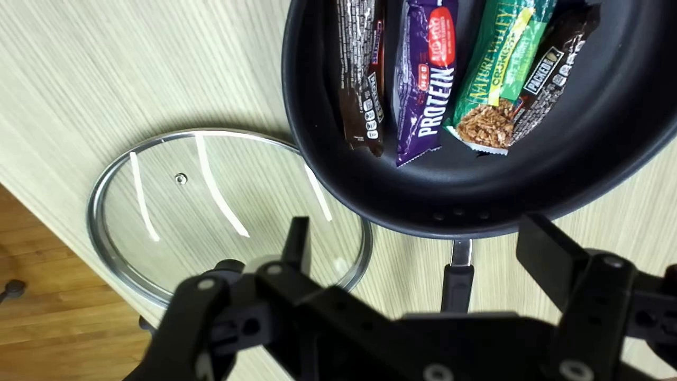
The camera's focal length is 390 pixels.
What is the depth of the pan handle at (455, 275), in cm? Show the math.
Physical size ≈ 2.7 cm
Opposite edges: (444, 274), (473, 277)
Size in the image = sqrt((473 - 444)^2 + (277 - 274)^2) = 29 px
Distance from the camera = focal length * physical size / size in the image = 390 * 2.7 / 29 = 36.3 cm
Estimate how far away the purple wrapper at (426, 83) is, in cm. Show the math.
Physical size ≈ 4.2 cm
Opposite edges: (394, 81), (452, 85)
Size in the image = sqrt((452 - 394)^2 + (85 - 81)^2) = 58 px
Distance from the camera = focal length * physical size / size in the image = 390 * 4.2 / 58 = 28.2 cm
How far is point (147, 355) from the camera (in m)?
0.08
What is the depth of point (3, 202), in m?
1.37
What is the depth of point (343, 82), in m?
0.28
